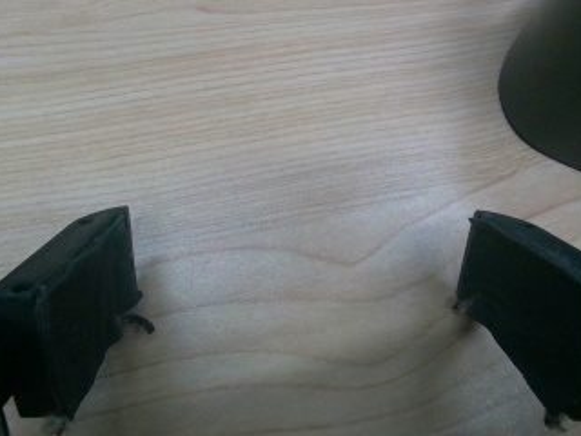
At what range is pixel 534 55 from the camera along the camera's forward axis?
0.111 meters

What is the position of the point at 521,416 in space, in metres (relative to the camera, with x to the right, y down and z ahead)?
(0.051, 0.044, 0.091)

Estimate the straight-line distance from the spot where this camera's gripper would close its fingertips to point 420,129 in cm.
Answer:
5.4

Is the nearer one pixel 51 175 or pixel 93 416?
pixel 93 416

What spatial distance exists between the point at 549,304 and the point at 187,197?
0.085 metres

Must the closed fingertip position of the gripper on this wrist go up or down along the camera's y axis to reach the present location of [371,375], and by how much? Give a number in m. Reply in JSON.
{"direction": "down", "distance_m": 0.029}

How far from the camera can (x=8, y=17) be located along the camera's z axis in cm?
13.8

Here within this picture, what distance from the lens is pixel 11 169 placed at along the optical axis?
0.109 m

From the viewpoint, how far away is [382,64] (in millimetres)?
139

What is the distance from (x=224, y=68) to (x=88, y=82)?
46 millimetres

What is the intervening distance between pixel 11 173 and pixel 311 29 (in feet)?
0.363

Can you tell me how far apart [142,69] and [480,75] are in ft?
0.378

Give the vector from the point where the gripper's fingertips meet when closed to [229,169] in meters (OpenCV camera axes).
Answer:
(-0.019, -0.022, 0.001)

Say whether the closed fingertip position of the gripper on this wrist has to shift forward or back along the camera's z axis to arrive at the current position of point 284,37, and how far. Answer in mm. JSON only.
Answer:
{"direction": "forward", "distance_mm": 28}

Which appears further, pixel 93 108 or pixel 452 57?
pixel 452 57

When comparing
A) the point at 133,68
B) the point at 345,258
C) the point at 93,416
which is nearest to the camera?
the point at 93,416

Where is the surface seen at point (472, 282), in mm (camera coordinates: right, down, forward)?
(41, 14, 91)

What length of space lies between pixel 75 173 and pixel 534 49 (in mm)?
133

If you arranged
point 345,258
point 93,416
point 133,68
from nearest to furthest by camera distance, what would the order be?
1. point 93,416
2. point 345,258
3. point 133,68

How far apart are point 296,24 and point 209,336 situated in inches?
4.51

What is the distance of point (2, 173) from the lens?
0.356 ft

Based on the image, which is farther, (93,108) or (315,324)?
(93,108)

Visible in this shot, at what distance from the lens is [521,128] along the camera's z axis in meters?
0.125

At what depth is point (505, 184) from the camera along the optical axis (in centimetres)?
11.9

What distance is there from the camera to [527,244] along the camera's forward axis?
0.235 feet

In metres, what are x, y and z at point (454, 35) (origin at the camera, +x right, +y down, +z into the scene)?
(0.060, -0.067, 0.148)

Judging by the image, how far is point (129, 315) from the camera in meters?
0.093
